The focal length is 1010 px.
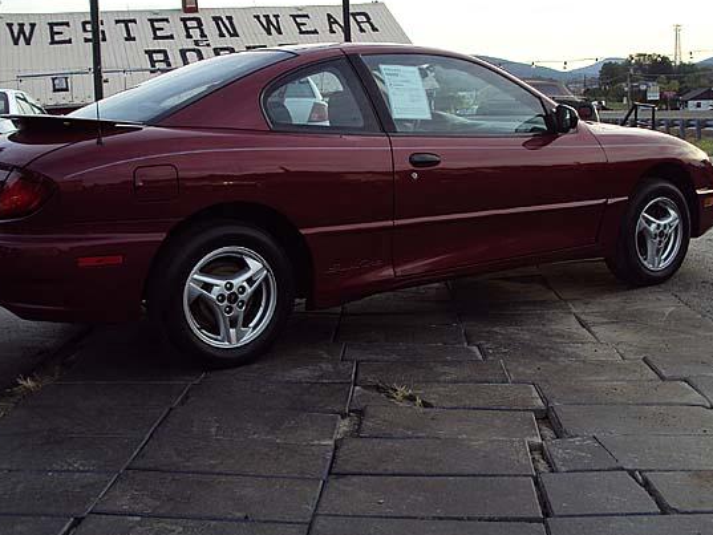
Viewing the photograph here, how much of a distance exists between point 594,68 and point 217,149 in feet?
203

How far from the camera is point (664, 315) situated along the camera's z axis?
5594 mm

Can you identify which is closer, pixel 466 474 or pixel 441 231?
pixel 466 474

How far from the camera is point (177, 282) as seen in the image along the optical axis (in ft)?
14.4

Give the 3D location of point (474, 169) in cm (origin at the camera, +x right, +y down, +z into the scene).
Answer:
(62, -52, 528)

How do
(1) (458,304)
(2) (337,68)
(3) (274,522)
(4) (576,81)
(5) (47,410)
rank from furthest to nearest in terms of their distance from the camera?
(4) (576,81) > (1) (458,304) > (2) (337,68) > (5) (47,410) > (3) (274,522)

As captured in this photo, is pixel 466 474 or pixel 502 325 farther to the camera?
pixel 502 325

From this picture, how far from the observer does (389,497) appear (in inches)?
125

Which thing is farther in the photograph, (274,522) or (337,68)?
(337,68)

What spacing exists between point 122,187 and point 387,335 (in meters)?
1.68

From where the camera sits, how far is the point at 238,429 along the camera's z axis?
150 inches

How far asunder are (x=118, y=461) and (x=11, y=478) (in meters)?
0.36

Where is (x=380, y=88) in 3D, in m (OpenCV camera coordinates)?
(0.12, -0.92, 5.17)

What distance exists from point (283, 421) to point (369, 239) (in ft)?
4.38

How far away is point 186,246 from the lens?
14.5 ft

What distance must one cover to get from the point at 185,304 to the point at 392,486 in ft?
5.10

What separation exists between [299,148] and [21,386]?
5.43ft

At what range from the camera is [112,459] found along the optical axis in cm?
352

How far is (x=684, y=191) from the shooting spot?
6.52 metres

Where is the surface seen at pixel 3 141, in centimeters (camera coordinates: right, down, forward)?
(-165, -59, 466)

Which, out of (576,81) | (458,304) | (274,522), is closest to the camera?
(274,522)

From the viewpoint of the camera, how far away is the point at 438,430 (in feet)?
12.4

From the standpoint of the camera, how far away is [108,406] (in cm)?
412
